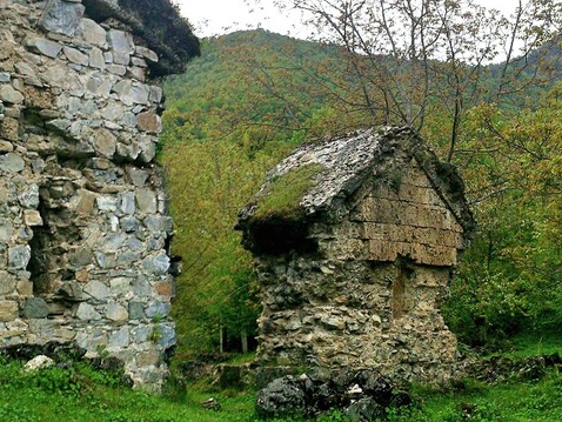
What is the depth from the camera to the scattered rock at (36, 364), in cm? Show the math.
Edges: (23, 368), (53, 360)
True size across the line of sight ~ 30.4 cm
Size in pixels = sqrt((53 - 23)**2 + (368 - 360)**2) = 31 px
Focal length ~ 750 px
Depth = focal length * true size / size in pixels = 750 * 30.4 / 31 = 735.5 cm
